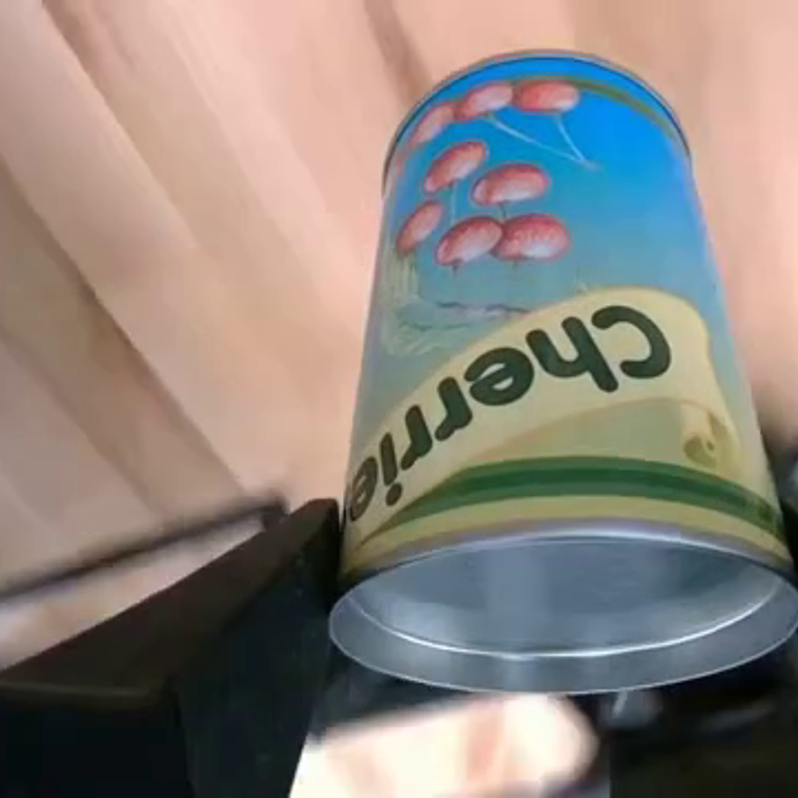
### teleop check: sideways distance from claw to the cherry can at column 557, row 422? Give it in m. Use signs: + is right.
-0.003

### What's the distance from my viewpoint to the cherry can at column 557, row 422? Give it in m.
0.090

